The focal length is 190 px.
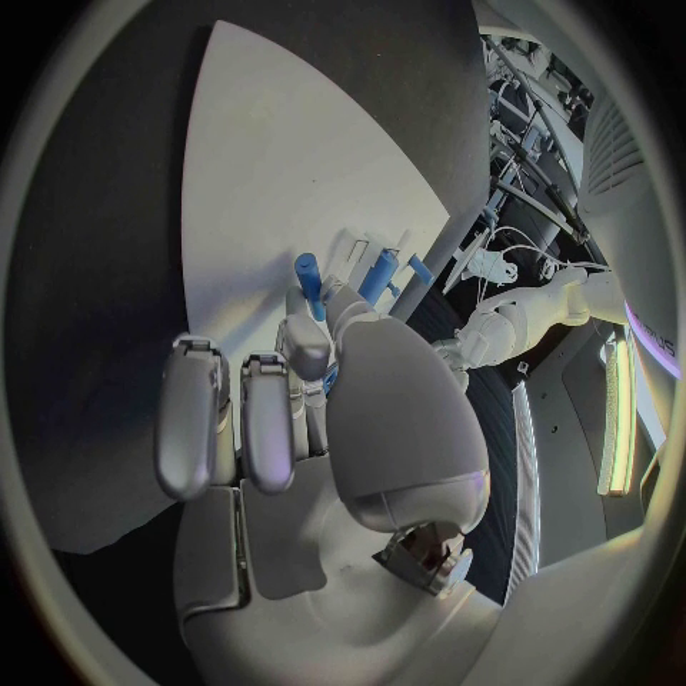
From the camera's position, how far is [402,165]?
0.126 meters

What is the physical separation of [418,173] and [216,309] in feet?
0.630

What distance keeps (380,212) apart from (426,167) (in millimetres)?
71

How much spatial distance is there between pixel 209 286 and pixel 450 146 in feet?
0.837

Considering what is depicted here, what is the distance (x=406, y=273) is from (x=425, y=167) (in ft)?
0.562

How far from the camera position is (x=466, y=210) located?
36.2 cm

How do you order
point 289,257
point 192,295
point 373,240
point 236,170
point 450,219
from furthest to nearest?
point 450,219 → point 373,240 → point 289,257 → point 192,295 → point 236,170

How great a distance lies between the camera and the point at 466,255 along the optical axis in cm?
128.6

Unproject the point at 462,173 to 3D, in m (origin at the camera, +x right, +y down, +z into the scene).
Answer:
(0.191, -0.208, 0.215)

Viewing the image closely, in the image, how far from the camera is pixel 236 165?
60 mm

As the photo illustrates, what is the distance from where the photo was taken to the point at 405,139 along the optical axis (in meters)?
0.109

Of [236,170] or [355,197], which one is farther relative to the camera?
[355,197]

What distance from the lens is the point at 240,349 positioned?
141 millimetres

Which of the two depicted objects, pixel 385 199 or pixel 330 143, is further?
pixel 385 199

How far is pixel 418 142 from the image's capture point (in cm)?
11.9

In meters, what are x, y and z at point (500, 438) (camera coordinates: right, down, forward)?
(1.531, 0.718, 1.343)

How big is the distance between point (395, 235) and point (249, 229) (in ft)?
0.533

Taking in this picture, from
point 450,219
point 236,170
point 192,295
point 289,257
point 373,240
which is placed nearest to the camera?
point 236,170

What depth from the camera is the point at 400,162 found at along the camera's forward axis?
0.123 m

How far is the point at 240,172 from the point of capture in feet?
0.209

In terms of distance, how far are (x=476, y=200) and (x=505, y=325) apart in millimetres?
283

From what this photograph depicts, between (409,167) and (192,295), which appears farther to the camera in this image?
(409,167)

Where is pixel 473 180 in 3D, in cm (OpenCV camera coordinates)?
(26.4, -25.2, 26.8)
